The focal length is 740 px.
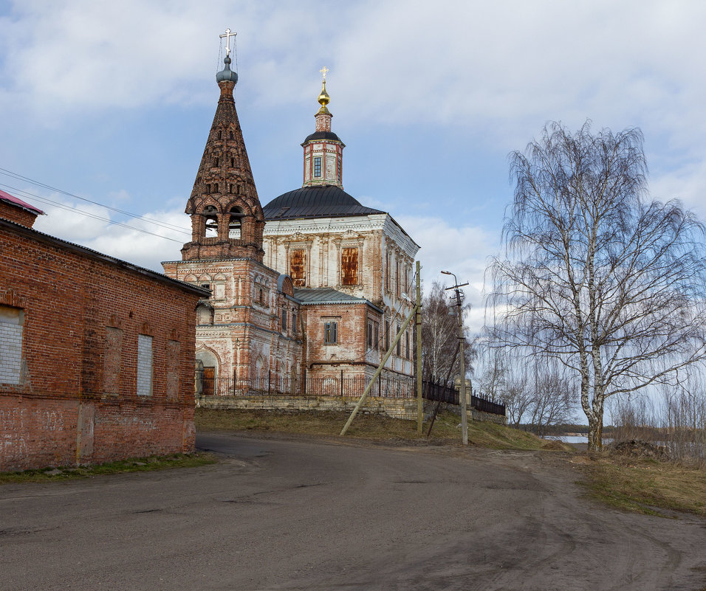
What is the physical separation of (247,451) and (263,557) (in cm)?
1300

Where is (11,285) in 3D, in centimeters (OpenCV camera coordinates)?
(-578, -18, 1254)

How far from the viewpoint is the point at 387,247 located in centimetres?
4691

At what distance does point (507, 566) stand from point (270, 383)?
32.4 metres

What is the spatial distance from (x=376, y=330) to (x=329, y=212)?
26.7 feet

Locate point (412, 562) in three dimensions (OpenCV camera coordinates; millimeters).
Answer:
(522, 2349, 6508)

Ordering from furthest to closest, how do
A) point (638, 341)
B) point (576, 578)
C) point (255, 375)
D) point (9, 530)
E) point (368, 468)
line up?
1. point (255, 375)
2. point (638, 341)
3. point (368, 468)
4. point (9, 530)
5. point (576, 578)

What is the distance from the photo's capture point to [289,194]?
166 ft

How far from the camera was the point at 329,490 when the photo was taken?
466 inches

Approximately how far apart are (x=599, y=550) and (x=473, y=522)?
182 cm

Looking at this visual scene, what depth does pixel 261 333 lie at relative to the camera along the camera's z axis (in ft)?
123

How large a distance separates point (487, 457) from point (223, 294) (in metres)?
19.5

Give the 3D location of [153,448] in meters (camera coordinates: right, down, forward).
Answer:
(-4.43, 3.41, 16.42)

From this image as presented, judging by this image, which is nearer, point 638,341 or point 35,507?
point 35,507

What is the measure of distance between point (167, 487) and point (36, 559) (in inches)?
220

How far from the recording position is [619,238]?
66.7ft

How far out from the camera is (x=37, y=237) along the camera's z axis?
1298 cm

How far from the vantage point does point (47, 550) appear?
6.62 metres

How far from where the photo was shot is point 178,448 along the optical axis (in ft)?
57.1

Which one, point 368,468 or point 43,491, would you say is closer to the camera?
point 43,491

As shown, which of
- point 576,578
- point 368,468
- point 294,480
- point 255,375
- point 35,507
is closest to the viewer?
point 576,578

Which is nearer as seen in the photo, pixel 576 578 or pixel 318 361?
pixel 576 578

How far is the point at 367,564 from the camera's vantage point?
6.41m
